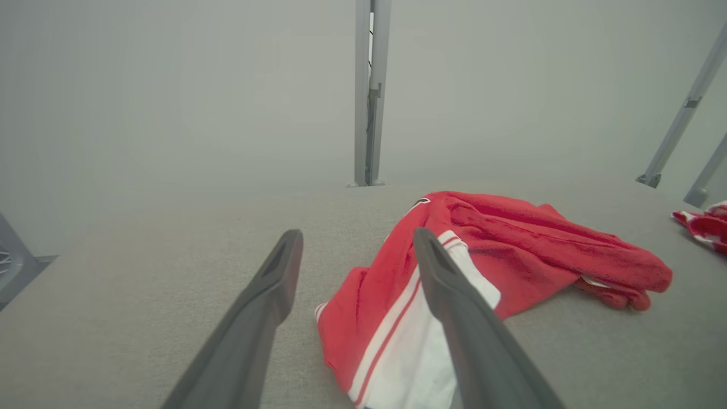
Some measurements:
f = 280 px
Compute the depth of point (406, 62) in camera coordinates. In cm, please. Leave out the unit. 66.0
Quick one: point (433, 354) or point (274, 264), which is farther out from the camera? point (433, 354)
Is point (222, 118) less than 100 cm away from where the picture was taken? Write 1 for yes and 0 for no. 1
distance from camera to point (335, 236)? In cm, please. Leave out the unit. 35.9
What's the z-distance of point (551, 115) from the camera? In cm, please. Leave out the unit. 78.5
Range to point (327, 53)? In cm, please. Leave out the unit. 61.4
Between point (551, 115) and point (274, 264), what's the distance? In cm, please. Leave out the unit. 95.3
